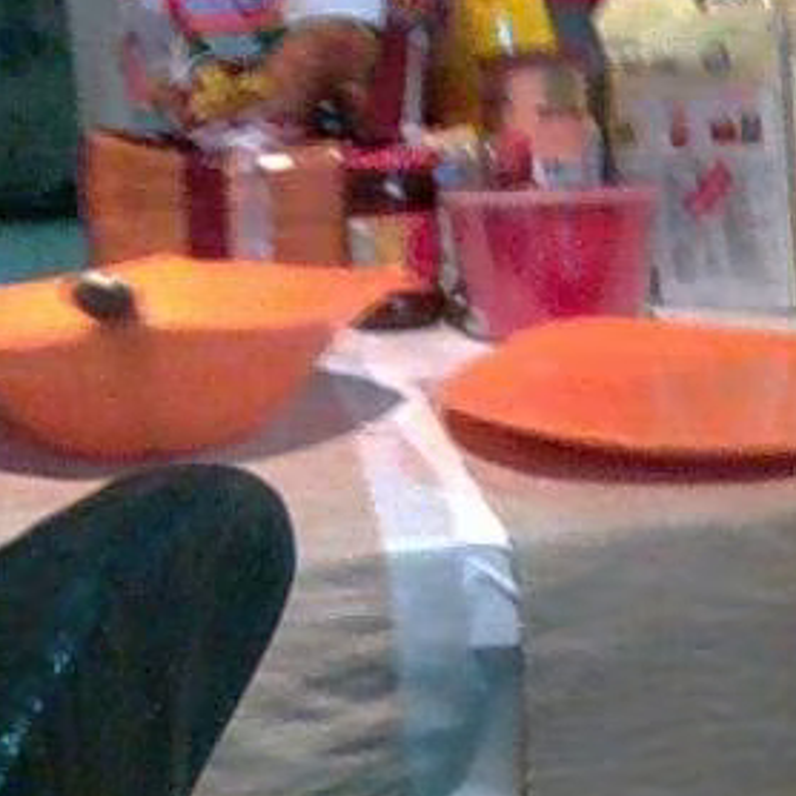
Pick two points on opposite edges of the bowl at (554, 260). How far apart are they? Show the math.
Physical span ≈ 10.2 cm
Edge pixels: (460, 263), (649, 259)
Span in the image = sqrt((649 - 460)^2 + (263 - 259)^2) = 189 px
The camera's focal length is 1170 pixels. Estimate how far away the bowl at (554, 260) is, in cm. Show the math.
Depth = focal length * physical span / span in the image = 1170 * 10.2 / 189 = 63.1 cm
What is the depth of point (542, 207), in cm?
60.1
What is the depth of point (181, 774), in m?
0.09
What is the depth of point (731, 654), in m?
0.36
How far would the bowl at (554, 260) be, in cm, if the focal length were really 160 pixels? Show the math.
Depth = focal length * physical span / span in the image = 160 * 10.2 / 189 = 8.6 cm
